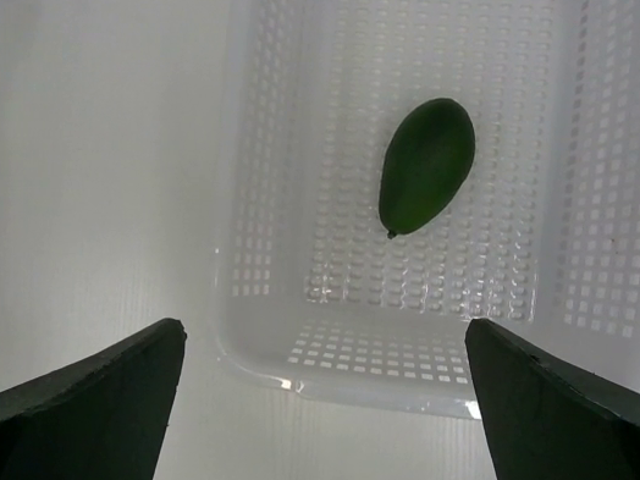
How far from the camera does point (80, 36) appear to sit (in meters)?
0.419

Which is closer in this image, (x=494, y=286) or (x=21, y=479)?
(x=21, y=479)

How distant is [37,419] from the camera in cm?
7.5

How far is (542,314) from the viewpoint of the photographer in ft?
1.140

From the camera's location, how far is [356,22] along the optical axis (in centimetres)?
38.8

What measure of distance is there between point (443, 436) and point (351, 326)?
0.116 metres

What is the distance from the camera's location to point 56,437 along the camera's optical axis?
8.0cm

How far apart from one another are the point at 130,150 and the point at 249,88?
16.2 cm

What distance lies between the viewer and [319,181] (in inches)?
15.13

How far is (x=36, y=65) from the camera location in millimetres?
423

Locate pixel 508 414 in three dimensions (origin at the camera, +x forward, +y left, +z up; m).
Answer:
(0.111, -0.045, -0.042)

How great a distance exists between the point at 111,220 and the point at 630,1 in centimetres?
41.2

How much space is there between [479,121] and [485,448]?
0.255 metres

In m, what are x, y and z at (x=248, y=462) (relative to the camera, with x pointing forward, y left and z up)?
(0.382, 0.058, -0.181)

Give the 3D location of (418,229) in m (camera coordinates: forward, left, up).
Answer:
(0.349, -0.072, 0.008)

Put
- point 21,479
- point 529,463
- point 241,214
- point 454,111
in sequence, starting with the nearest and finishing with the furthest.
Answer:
point 21,479 < point 529,463 < point 241,214 < point 454,111

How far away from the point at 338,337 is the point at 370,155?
5.76 inches

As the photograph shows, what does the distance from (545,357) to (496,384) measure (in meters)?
0.017

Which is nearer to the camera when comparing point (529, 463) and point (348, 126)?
point (529, 463)

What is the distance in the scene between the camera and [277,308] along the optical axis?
35.2cm

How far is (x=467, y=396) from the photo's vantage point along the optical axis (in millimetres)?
267

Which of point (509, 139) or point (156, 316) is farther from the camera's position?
point (156, 316)

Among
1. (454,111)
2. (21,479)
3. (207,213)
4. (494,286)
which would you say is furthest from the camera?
(207,213)
